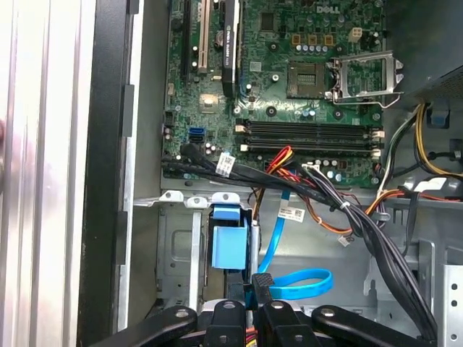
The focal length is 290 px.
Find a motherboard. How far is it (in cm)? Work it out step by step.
Pixel: (261, 79)
Edges: (166, 85), (380, 94)
Apparent span = sqrt((380 - 166)^2 + (94 - 85)^2) = 214 px
True span ≈ 23.2 cm
Depth = focal length * true span / apparent span = 290 * 23.2 / 214 = 31.4 cm
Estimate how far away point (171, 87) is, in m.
0.32
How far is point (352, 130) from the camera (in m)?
0.32
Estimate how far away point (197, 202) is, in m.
0.18
